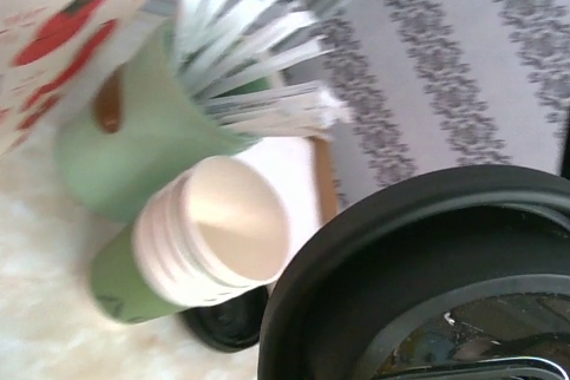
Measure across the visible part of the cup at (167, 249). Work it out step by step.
True span ≈ 15.6 cm
Edge pixels: (90, 281), (281, 203)
Span in pixels = sqrt((281 - 90)^2 + (281 - 203)^2) = 206 px
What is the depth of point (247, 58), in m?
0.366
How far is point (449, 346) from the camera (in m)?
0.083
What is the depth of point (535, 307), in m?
0.082
